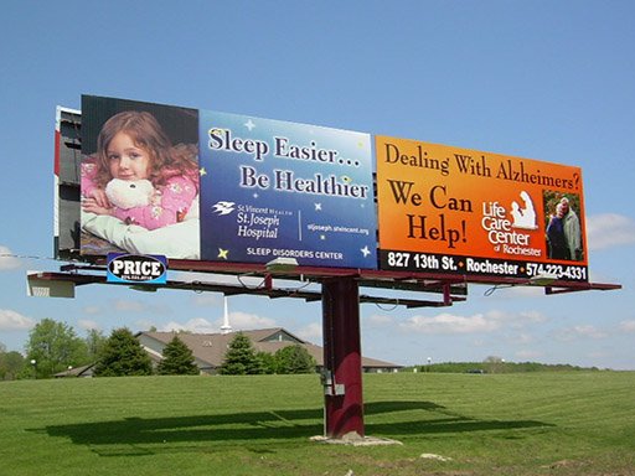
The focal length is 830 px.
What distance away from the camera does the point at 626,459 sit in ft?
72.2

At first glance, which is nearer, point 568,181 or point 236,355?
point 568,181

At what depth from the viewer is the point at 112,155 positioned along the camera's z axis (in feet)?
66.3

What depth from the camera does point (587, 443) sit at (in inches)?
1019

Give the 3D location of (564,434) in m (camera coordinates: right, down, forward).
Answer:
(8.19, 6.50, 27.41)

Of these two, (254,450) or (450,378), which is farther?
(450,378)

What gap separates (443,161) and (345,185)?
365cm

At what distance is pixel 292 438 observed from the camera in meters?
24.2

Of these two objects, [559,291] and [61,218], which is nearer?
[61,218]

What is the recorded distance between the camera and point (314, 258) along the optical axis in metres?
22.3

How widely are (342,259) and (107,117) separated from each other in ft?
23.7

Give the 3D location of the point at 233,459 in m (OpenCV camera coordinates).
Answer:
(-2.02, 5.33, 20.08)

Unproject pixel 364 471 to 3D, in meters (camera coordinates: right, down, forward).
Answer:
(1.07, 5.37, 19.10)

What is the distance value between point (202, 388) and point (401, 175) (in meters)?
19.9

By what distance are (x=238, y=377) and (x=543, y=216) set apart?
24.7 metres

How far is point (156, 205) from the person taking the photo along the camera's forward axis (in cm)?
2053

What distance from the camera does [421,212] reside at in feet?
79.5

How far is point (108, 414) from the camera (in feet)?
96.9

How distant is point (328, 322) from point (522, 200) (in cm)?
768

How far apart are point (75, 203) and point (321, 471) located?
8.55 meters

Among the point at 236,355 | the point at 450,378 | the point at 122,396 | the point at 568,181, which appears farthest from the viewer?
the point at 236,355

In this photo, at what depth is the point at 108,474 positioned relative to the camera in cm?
1802

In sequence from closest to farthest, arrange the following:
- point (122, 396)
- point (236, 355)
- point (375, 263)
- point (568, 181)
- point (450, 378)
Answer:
point (375, 263) → point (568, 181) → point (122, 396) → point (450, 378) → point (236, 355)
